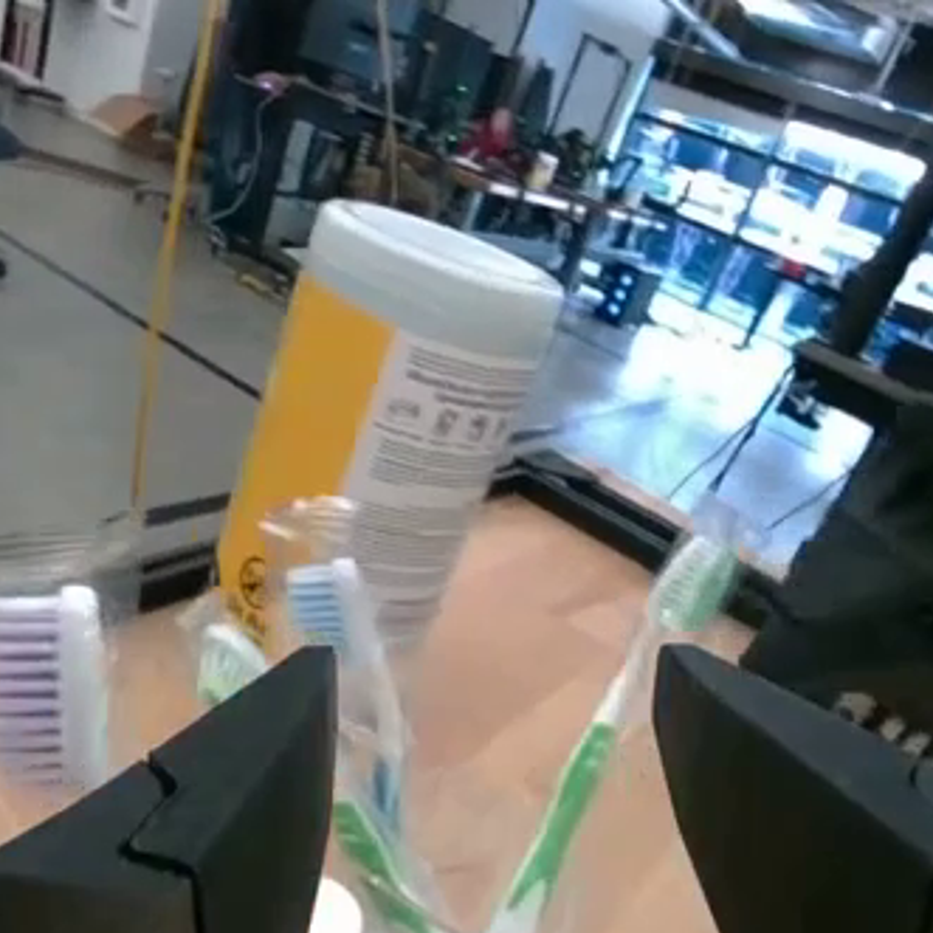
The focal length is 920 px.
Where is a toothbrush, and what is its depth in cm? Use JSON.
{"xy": [40, 629], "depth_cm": 13.1}
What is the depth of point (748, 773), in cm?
8.3
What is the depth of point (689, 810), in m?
0.096
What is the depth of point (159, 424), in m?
2.789
